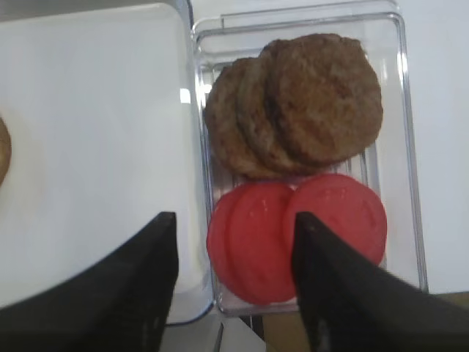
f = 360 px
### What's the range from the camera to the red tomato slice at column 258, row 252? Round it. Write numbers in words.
twenty-two centimetres

